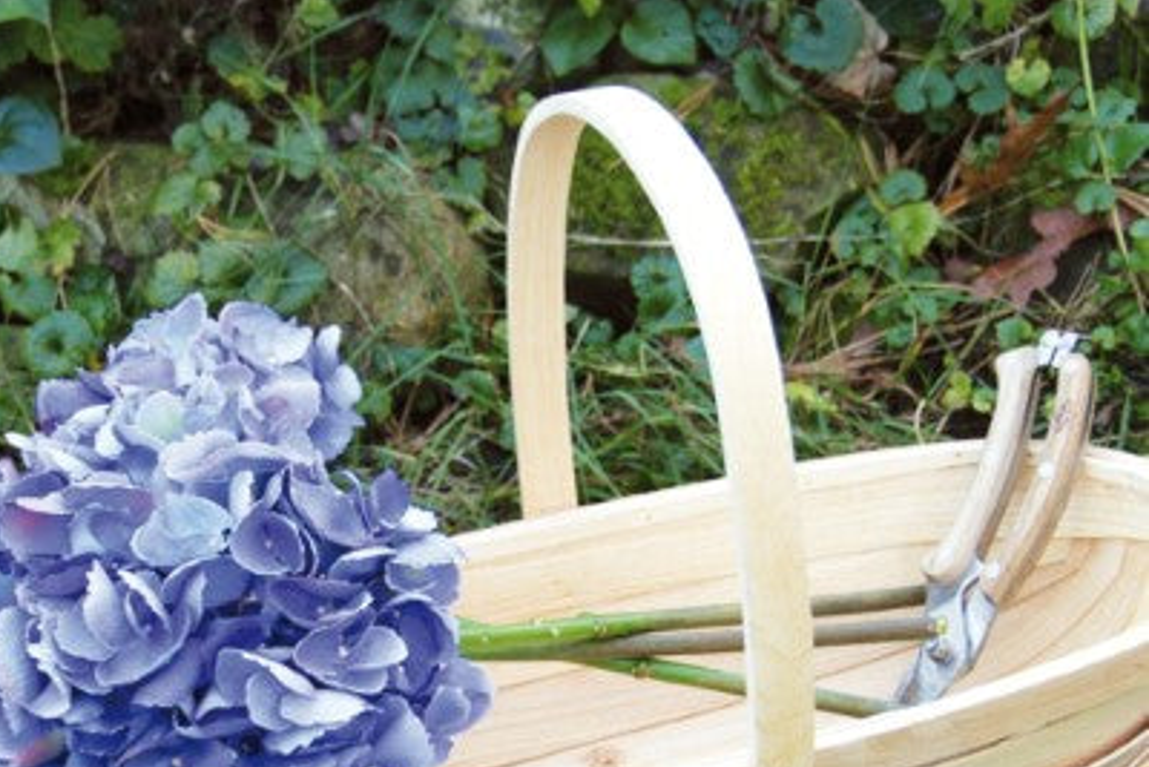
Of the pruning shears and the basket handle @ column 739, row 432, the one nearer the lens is the basket handle.
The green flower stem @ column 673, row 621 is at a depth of 1.54 metres.
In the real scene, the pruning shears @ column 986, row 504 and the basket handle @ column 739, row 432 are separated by 0.35 metres, point to point.
